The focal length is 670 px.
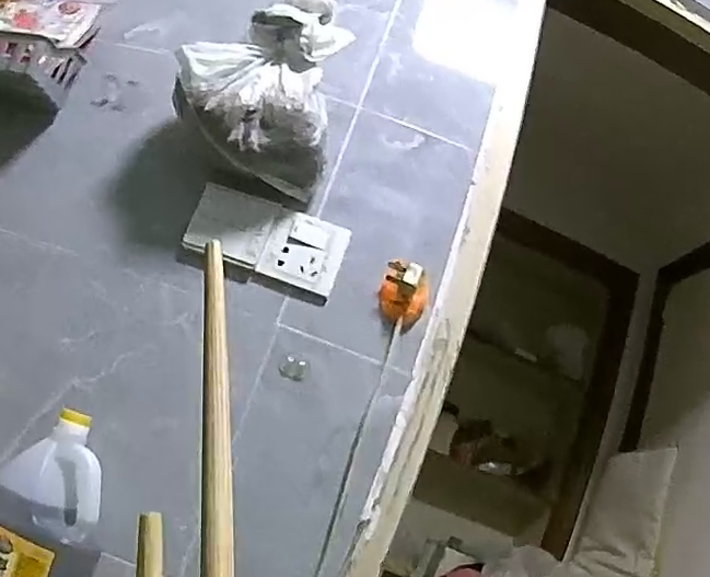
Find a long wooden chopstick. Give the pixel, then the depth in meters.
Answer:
[216, 452], 0.150 meters

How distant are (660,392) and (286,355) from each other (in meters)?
1.520

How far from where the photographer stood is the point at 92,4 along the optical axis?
778mm

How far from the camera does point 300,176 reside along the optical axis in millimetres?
750

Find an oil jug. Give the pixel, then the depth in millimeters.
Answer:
[30, 551], 530 millimeters

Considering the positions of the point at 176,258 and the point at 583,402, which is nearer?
the point at 176,258

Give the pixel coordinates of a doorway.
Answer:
(643,438)

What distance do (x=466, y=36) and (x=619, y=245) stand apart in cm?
152.4

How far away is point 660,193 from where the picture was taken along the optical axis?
193.3 cm

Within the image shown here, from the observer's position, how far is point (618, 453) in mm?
1942

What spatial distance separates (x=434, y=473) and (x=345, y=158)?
1.444m

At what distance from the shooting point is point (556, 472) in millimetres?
2053

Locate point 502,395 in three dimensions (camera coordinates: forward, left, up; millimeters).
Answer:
(2134, -483, -325)

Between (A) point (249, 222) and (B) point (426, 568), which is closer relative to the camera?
(A) point (249, 222)

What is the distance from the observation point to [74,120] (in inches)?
30.35

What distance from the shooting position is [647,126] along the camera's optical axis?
1.707 meters

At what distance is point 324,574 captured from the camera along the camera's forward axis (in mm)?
667

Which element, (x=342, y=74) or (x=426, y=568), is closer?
(x=342, y=74)

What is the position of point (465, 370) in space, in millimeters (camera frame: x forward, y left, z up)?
(2139, -356, -250)

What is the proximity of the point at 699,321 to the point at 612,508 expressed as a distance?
0.596m
